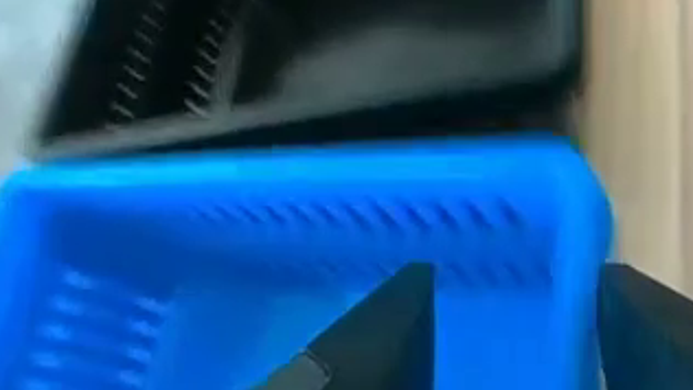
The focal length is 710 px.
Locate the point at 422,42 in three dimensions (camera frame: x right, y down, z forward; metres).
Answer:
(0.026, -0.050, 0.232)

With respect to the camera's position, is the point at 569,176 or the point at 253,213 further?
the point at 253,213

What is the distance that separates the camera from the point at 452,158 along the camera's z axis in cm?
13.4

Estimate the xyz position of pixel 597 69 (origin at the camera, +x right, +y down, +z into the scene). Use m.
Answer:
(0.075, -0.038, 0.202)

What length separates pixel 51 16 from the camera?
2682 millimetres

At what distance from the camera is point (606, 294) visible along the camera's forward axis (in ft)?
0.31

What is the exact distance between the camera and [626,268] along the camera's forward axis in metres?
0.10

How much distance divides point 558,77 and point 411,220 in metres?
0.04

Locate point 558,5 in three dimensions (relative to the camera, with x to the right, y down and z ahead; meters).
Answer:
(0.044, -0.039, 0.141)

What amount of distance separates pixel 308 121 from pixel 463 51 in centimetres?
6.9

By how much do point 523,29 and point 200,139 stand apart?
0.327 feet

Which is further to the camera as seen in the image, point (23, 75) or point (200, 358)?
point (23, 75)

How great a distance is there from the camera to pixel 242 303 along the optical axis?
0.742 feet

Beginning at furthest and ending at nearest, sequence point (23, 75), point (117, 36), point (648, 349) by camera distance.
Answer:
point (23, 75) → point (117, 36) → point (648, 349)

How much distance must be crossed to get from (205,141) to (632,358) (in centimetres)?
13.6

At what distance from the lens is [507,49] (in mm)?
211

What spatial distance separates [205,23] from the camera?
271mm

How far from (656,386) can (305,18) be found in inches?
8.46

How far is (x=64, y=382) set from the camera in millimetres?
221

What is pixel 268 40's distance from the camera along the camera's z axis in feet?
0.90

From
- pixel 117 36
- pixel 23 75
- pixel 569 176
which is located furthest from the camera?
pixel 23 75

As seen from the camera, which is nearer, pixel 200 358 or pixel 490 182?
pixel 490 182

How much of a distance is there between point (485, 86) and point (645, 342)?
0.08 metres
